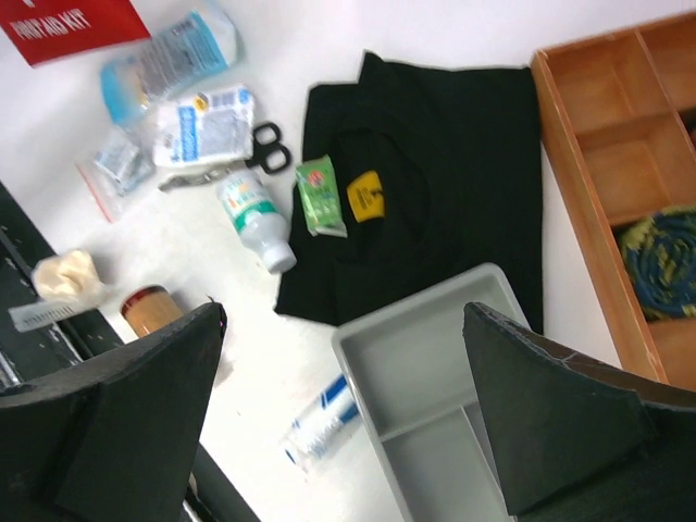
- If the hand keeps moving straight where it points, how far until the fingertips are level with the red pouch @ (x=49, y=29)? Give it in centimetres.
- 31.7 centimetres
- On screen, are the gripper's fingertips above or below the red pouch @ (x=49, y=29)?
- below
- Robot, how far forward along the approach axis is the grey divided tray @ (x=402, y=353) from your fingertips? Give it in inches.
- 3.3 inches
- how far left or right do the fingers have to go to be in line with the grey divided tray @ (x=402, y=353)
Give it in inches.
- right 1.9 inches
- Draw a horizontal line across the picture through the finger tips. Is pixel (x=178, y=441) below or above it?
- below
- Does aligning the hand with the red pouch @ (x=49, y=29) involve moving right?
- no
